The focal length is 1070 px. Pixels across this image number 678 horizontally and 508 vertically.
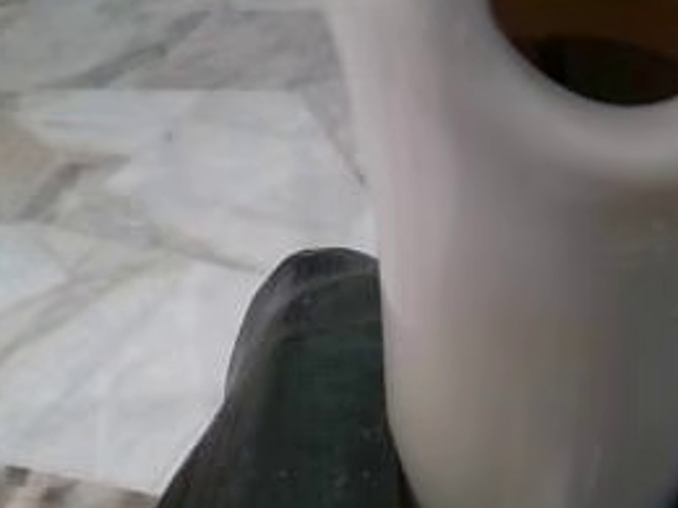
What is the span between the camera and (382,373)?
7.1 cm

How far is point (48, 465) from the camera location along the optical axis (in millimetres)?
1137

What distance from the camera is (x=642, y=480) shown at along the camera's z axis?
0.064 meters

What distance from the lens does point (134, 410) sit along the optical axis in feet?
3.861

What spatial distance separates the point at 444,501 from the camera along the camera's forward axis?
6.8 cm

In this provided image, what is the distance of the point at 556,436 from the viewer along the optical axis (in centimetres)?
6.2
